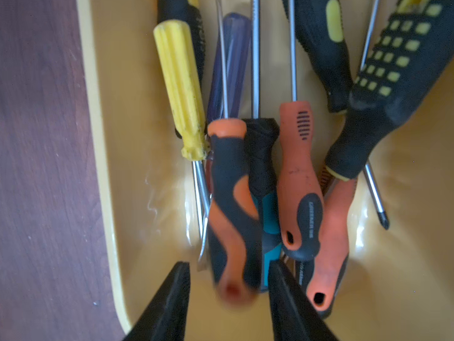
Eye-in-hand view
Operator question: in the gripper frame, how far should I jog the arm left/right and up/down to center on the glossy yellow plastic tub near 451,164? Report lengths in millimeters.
right: 101 / up: 41
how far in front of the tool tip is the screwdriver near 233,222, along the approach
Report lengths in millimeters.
18
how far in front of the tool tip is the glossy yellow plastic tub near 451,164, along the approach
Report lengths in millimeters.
22
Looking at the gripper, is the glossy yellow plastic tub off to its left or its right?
right
